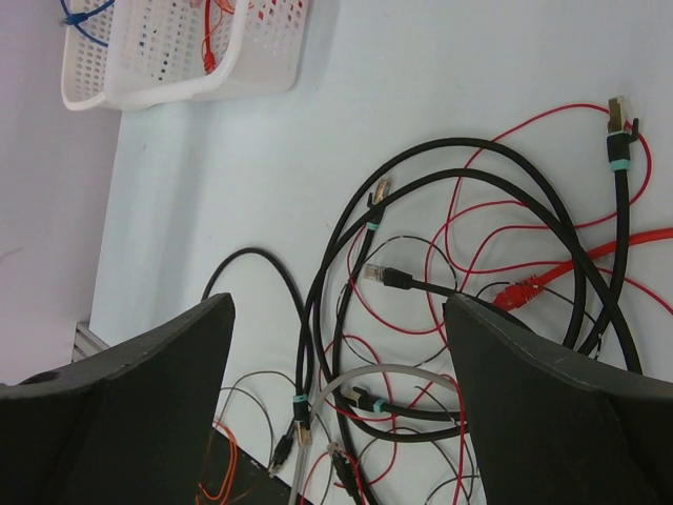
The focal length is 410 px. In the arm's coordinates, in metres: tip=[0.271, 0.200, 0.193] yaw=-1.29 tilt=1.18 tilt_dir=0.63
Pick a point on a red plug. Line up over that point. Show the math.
Red plug: pixel (515, 295)
Spot straight below the gripper: (504, 309)
Gap right in the picture ≈ 0.012 m
Gap up in the picture ≈ 0.009 m
Picture right, in the arm's axes = (cos(yaw), sin(yaw)) = (cos(-1.29), sin(-1.29)) = (0.277, -0.961)
Picture up, in the arm's axes = (-sin(yaw), cos(yaw)) = (0.961, 0.277)
Move = gap right × picture right + gap up × picture up = 0.012 × (0.277, -0.961) + 0.009 × (0.961, 0.277) = (0.012, -0.009) m
New position = tip + move = (0.271, 0.200) + (0.012, -0.009) = (0.283, 0.191) m
Length of the move = √(0.012² + (-0.009)²) = 0.015 m
Already lined up (within 0.02 m)? 0.015 < 0.02, so yes
